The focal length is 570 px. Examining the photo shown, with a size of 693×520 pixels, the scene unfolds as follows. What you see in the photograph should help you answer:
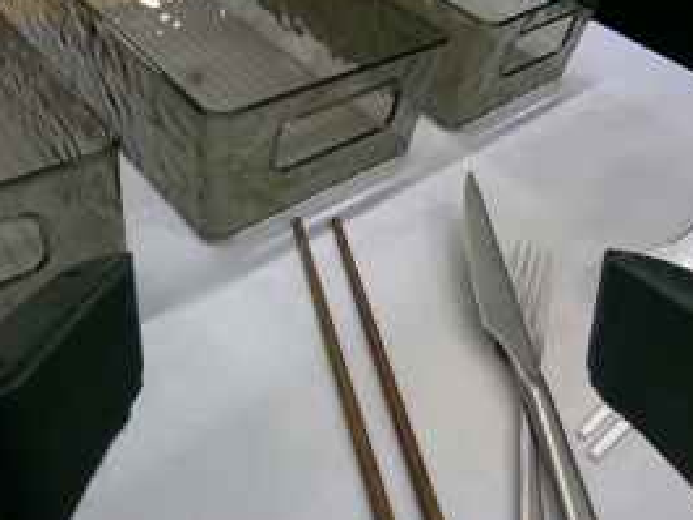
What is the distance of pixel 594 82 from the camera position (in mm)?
464

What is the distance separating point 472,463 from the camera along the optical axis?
0.746ft

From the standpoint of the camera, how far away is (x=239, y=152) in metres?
0.243

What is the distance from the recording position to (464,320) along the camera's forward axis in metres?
0.275

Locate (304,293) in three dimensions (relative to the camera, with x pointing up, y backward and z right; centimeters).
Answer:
(-1.6, -26.8, -2.0)

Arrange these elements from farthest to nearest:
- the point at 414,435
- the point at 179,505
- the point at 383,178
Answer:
1. the point at 383,178
2. the point at 414,435
3. the point at 179,505

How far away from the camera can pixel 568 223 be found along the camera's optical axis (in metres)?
0.337

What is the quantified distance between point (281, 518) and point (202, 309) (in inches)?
3.73

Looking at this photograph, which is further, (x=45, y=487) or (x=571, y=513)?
(x=571, y=513)

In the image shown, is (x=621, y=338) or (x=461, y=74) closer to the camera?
(x=621, y=338)

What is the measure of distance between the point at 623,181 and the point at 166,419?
318 millimetres

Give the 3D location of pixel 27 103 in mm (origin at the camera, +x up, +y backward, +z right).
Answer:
(77, -270, -158)

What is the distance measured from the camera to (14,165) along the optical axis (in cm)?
28.3

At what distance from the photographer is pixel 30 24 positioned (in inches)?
13.04

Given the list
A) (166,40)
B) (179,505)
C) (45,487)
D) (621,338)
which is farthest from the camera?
(166,40)

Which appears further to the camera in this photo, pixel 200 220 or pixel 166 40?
pixel 166 40

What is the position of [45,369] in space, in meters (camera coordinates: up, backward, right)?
(-0.013, -0.063, -0.034)

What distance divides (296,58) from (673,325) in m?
0.364

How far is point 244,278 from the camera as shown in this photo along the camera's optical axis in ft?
0.876

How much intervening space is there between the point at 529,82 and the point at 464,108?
0.257 feet

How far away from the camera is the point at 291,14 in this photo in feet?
1.260

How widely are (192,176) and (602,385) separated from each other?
0.203 meters

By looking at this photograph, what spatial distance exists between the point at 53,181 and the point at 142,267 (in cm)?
7.8
